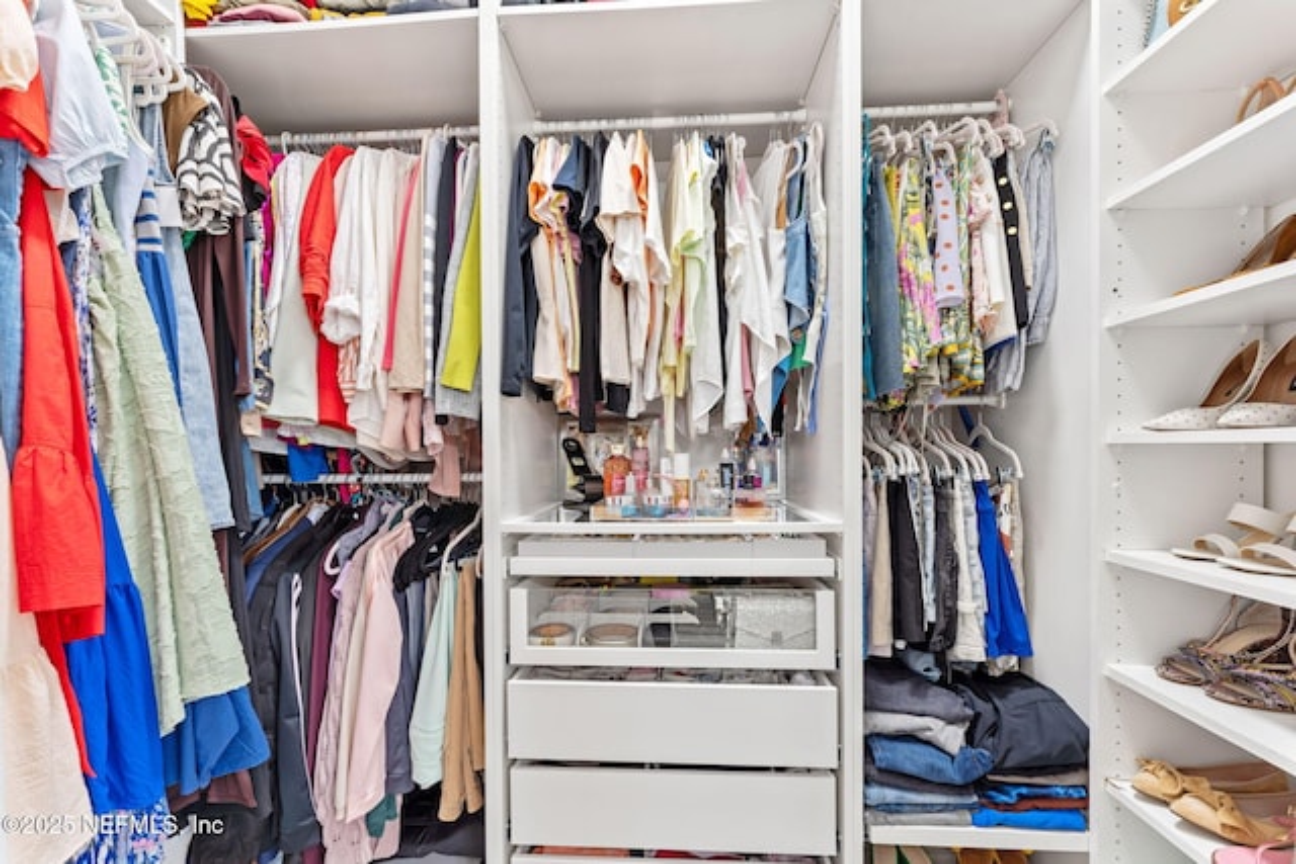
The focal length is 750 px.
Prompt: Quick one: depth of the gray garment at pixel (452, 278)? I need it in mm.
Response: ~1625 mm

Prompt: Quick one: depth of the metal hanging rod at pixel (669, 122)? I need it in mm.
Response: ~1713 mm

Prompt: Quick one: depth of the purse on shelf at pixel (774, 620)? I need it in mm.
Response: ~1536 mm

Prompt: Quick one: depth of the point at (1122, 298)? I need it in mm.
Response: ~1422 mm

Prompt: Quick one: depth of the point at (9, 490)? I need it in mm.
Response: ~1026 mm

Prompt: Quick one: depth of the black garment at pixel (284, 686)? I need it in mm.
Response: ~1598 mm

